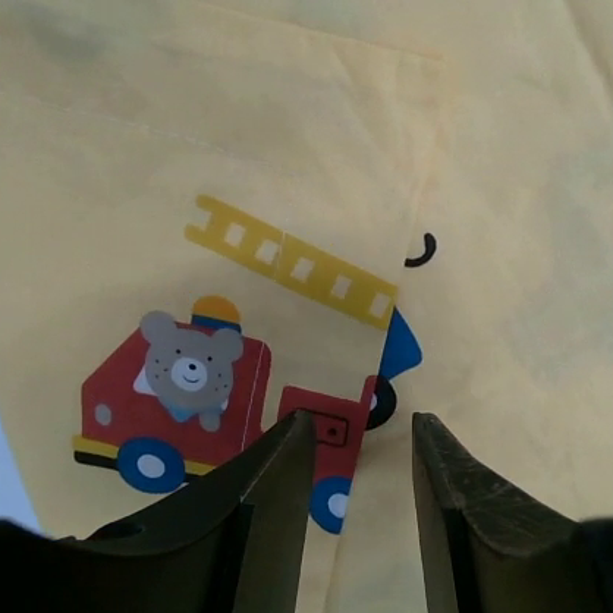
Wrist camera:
Straight-line range from the fingertips to the cloth at (107,150): 3.6 inches.
